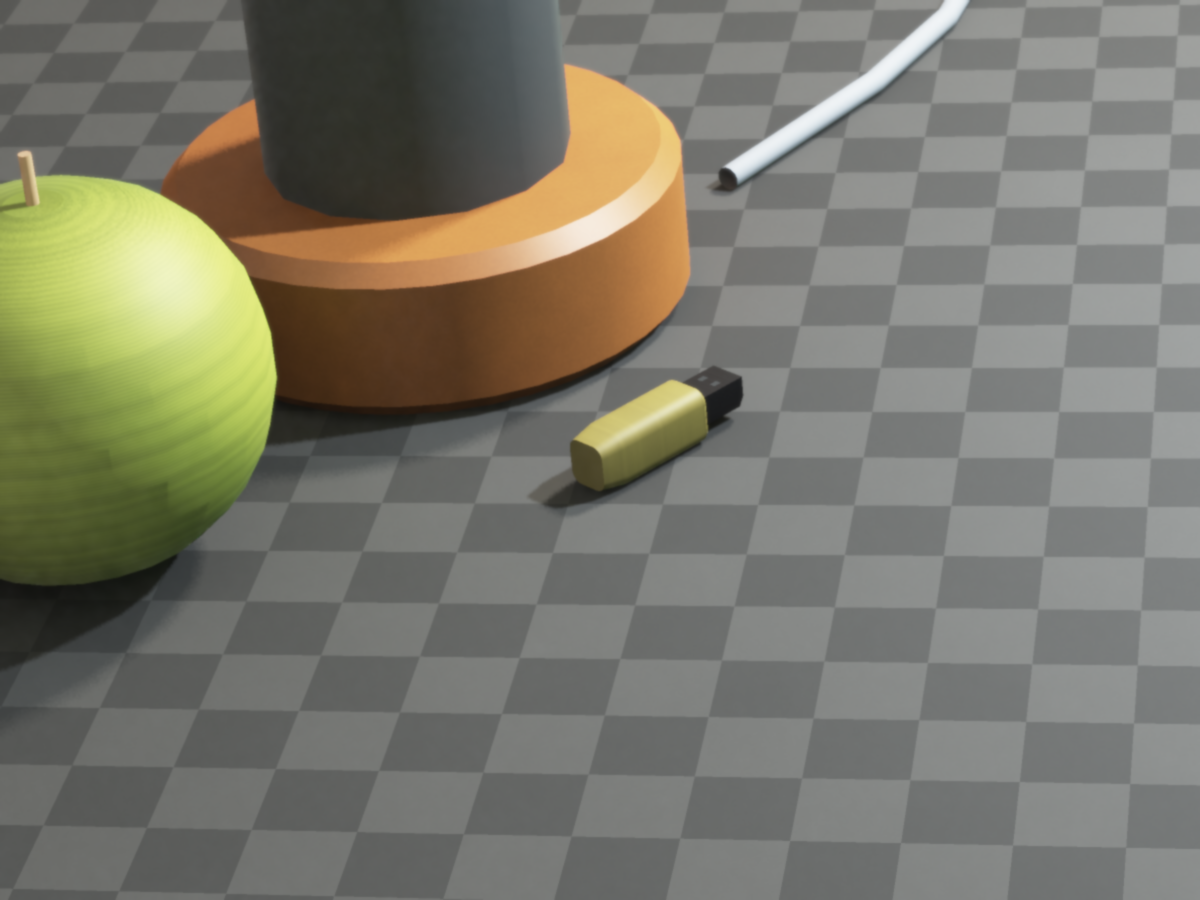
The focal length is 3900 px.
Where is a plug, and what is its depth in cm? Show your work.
Location: (653, 428)
Edges: (641, 396), (673, 455)
Size in the image = √((673 − 641)² + (455 − 396)²) = 67 px
Real size ≈ 1.3 cm
Distance from the camera = focal length × real size / size in the image = 3900 × 1.3 / 67 = 75.7 cm
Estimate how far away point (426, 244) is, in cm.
79.2
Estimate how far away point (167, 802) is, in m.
0.685
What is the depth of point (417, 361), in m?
0.793
